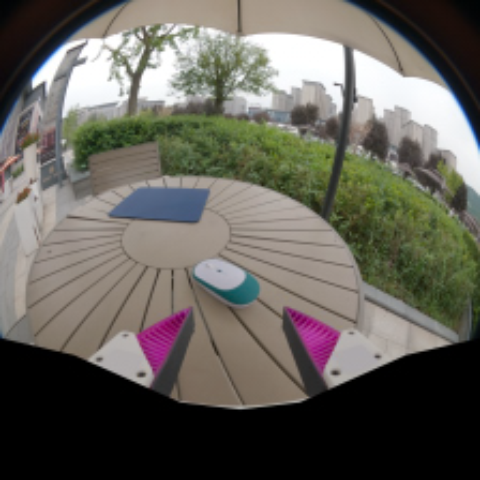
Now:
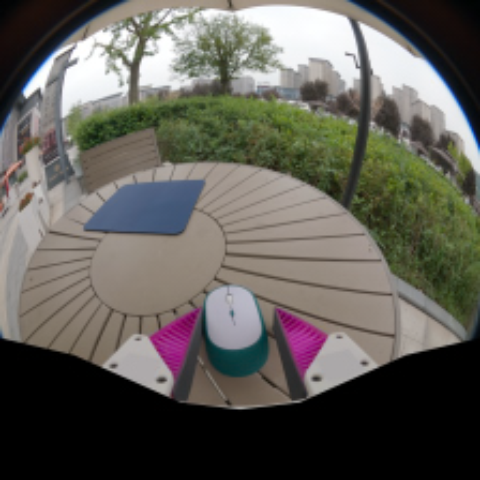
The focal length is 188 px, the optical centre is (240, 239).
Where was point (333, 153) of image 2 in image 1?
[315, 176]
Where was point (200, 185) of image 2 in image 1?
[206, 192]
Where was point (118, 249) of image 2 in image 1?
[147, 230]
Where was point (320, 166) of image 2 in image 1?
[302, 187]
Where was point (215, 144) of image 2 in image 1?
[206, 164]
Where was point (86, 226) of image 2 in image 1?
[112, 213]
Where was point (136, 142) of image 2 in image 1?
[140, 153]
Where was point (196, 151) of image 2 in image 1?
[188, 168]
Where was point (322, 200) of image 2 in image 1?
[300, 208]
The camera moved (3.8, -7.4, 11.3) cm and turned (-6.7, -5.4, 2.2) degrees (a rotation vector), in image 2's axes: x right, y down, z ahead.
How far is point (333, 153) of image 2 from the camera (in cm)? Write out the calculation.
In image 1: (315, 176)
Lens distortion: too large to triangulate
Depth ≈ 122.7 cm
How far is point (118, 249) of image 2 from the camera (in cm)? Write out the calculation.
In image 1: (147, 230)
Lens distortion: too large to triangulate
Depth ≈ 26.7 cm
